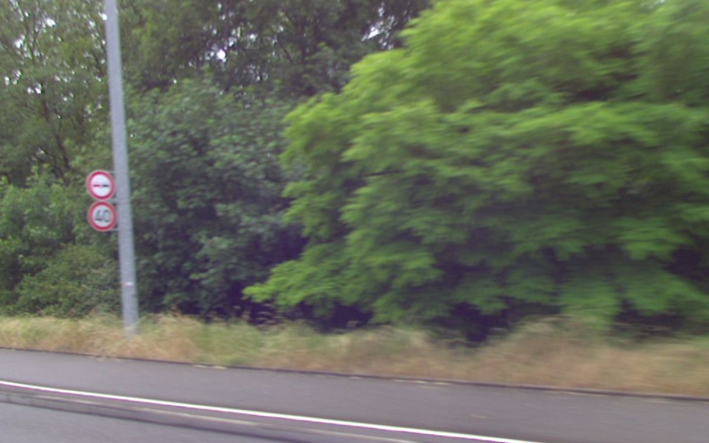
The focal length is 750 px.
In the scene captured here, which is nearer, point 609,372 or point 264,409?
point 264,409

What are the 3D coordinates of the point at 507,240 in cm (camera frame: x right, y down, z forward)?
(225, 29, 1131)

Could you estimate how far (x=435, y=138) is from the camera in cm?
1117

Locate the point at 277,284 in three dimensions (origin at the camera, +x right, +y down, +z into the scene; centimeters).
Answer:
(-175, 139, 1675)

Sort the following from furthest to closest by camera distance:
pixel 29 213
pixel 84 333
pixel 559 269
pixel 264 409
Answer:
pixel 29 213
pixel 84 333
pixel 559 269
pixel 264 409

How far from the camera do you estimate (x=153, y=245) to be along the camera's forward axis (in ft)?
58.7

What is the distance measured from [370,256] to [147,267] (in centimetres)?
764

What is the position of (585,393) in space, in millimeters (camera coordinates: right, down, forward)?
(2697, 1969, 8783)

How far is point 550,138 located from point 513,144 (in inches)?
19.9

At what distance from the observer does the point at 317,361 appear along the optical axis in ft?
37.5

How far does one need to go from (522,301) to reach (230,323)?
22.5 ft

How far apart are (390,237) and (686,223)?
437cm

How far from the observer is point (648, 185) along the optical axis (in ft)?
36.0

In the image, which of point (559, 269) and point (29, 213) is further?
point (29, 213)

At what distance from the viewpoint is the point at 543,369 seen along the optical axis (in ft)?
31.2

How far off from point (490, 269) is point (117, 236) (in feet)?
30.2

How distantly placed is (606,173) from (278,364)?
5.61 metres

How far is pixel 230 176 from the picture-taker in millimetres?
17189

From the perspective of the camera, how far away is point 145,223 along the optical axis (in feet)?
58.5

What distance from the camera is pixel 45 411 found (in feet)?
32.4

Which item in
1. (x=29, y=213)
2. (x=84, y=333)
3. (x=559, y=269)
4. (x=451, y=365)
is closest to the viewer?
(x=451, y=365)

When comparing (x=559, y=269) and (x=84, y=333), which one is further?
(x=84, y=333)

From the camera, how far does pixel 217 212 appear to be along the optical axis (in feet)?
52.8
